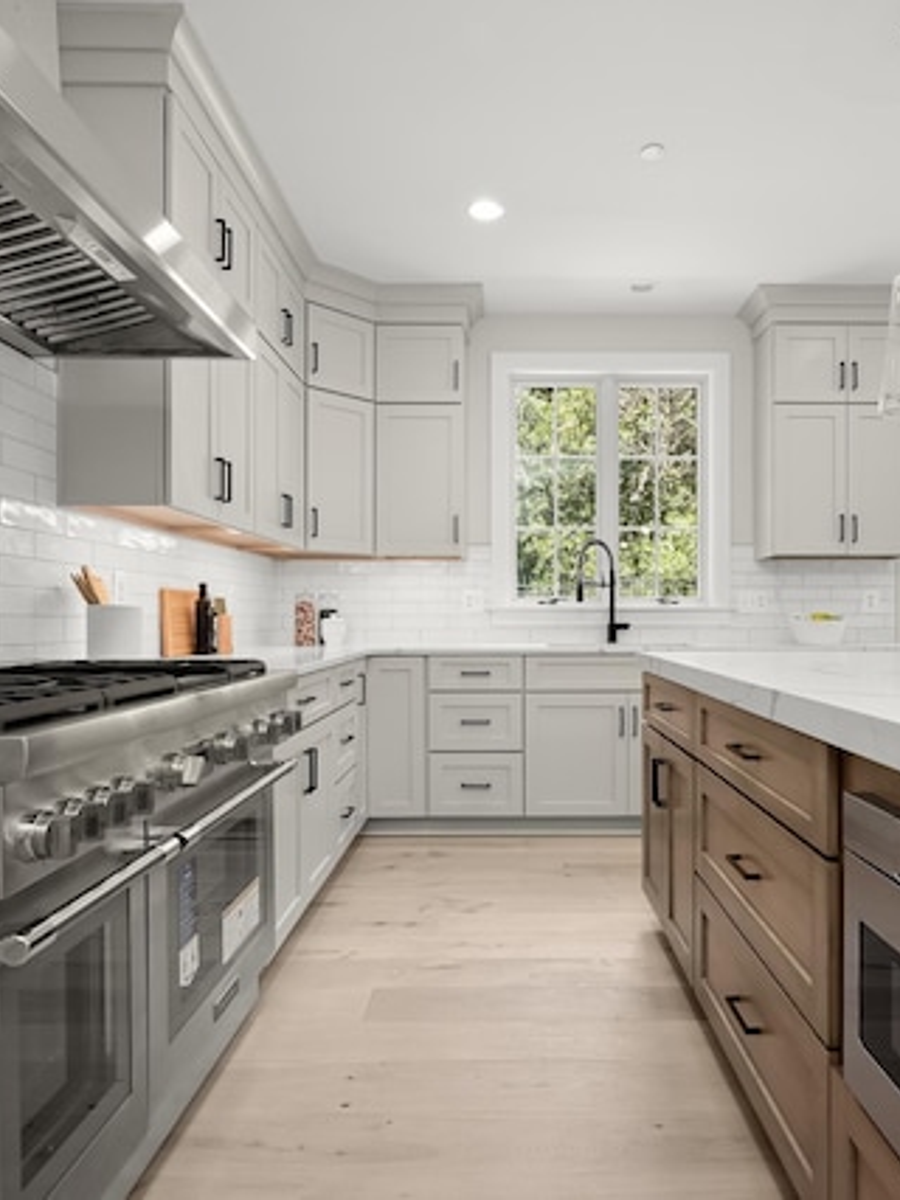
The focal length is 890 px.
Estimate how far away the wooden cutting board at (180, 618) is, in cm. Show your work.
Edge pixels: (177, 586), (177, 658)
Real size ≈ 26.3 cm
Apparent size = 658 − 586 = 72 px
Distance = focal length × real size ÷ apparent size = 890 × 26.3 ÷ 72 = 325.1 cm
